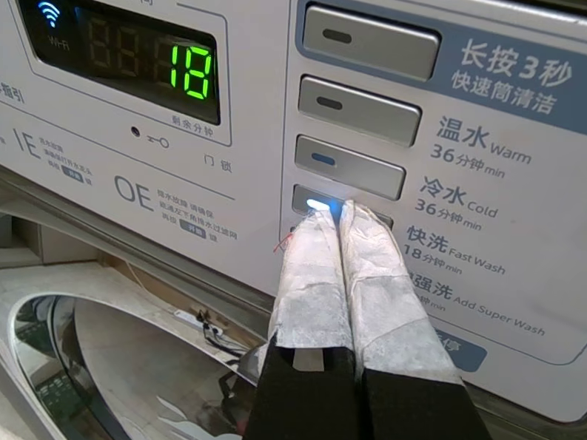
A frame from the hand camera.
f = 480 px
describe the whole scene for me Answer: A two-fingered gripper with its tips wrapped in whitish tape is pressing against a silver control panel with Chinese and English labels. A column of grey buttons runs down the panel, and a dark screen at the upper left shows green digits. Below the panel there is a curved, shiny rim with a reflective surface inside it.
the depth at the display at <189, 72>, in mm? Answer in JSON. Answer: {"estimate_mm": 127}
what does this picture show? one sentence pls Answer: A gripper with taped fingertips is touching a button on what looks like a washing machine's control panel.
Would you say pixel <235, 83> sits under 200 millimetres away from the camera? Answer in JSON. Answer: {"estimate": true}
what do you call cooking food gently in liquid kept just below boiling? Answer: Simmering
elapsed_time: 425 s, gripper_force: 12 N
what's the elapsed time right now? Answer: The elapsed time is 425 s.
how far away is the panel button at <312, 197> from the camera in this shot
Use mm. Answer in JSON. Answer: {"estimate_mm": 131}
